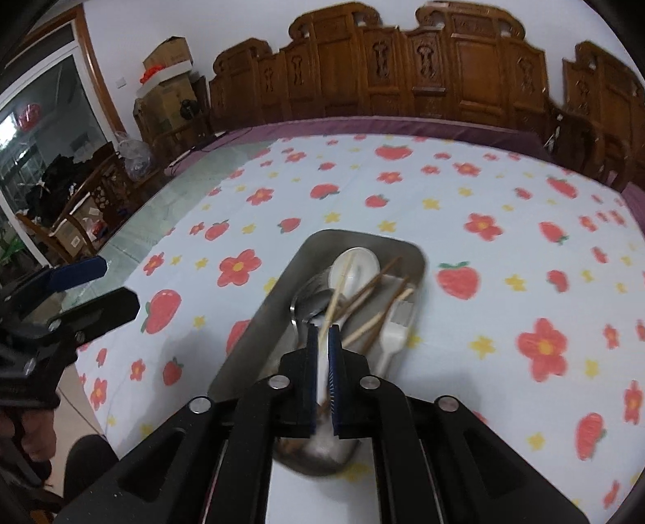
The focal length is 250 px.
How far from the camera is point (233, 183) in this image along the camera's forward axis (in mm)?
547

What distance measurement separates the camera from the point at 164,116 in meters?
1.343

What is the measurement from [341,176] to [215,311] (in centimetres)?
31.9

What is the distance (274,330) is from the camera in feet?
0.763

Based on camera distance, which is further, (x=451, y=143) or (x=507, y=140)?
(x=507, y=140)

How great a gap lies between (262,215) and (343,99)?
3.482ft

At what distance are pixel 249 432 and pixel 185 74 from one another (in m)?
2.208

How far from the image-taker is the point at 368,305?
0.246m

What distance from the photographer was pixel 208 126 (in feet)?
5.239

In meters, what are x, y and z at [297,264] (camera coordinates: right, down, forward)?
(-0.024, 0.003, 0.248)

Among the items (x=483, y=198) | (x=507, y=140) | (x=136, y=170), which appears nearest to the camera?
(x=483, y=198)

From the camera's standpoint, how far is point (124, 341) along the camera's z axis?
285mm

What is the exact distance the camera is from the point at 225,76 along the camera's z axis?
4.372 feet

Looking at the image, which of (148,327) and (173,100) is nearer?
(148,327)

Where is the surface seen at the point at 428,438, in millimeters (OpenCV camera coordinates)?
(33, 55, 60)

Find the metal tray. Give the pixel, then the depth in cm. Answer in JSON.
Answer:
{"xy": [257, 346], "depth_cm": 21.1}

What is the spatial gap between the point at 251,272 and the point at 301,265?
0.332 ft

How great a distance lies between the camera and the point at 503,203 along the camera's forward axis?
31.3 cm
